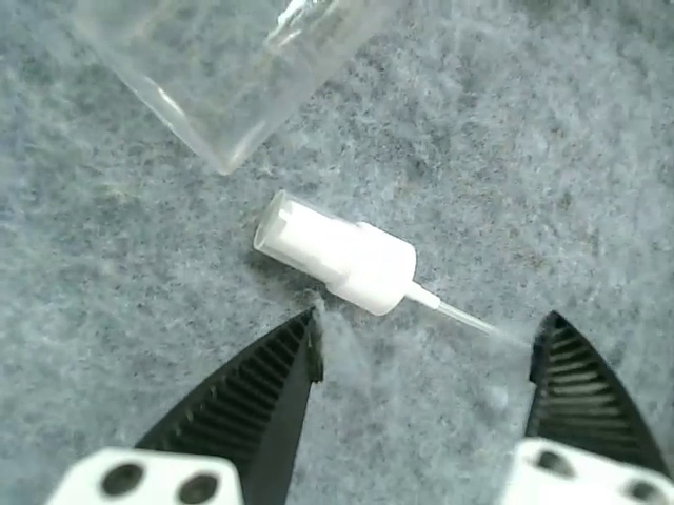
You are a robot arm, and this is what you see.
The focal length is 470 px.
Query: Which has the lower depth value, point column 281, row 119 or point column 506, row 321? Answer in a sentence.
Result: Of point column 281, row 119 and point column 506, row 321, the one in front from the camera's view is point column 281, row 119.
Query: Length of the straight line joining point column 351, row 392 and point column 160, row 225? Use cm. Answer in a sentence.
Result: The distance separating point column 351, row 392 and point column 160, row 225 is roughly 7.9 cm.
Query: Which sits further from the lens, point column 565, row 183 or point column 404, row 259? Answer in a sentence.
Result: In this photo, of point column 404, row 259 and point column 565, row 183, the more distant one is point column 565, row 183.
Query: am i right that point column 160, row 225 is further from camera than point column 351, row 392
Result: nope
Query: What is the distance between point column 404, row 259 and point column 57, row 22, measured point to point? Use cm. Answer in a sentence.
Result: The direct distance between point column 404, row 259 and point column 57, row 22 works out to 10.3 cm.
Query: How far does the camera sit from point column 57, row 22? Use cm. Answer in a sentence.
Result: The picture puts point column 57, row 22 at a depth of 11.0 cm.
